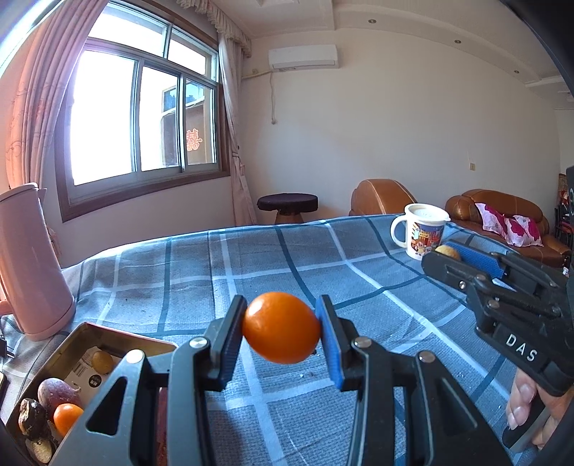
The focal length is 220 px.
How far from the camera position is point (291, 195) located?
2239 millimetres

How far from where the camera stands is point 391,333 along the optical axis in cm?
21.5

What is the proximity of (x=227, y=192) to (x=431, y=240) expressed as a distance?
2155 mm

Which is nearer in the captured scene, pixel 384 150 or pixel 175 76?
pixel 175 76

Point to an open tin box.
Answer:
(68, 353)

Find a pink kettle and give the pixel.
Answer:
(31, 262)

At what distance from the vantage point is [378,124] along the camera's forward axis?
1969mm

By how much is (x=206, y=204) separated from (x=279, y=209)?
677 mm

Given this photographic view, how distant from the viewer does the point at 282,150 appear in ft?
7.628

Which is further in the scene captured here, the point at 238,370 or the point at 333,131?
the point at 333,131

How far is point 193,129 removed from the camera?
1757mm

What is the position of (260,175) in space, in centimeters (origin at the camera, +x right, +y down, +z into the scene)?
(-24.1, -81.8, 247.1)

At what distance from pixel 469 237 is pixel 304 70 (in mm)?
2522

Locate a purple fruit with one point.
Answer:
[59, 394]

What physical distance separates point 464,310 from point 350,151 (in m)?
2.292

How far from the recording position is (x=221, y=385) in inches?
2.57

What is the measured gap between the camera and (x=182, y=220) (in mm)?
1585

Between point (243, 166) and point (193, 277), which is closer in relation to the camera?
point (193, 277)

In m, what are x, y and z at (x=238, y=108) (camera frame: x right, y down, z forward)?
(-0.454, -1.478, 2.006)

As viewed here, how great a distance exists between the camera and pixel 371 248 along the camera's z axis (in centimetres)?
41.7

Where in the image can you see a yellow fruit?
(102, 361)
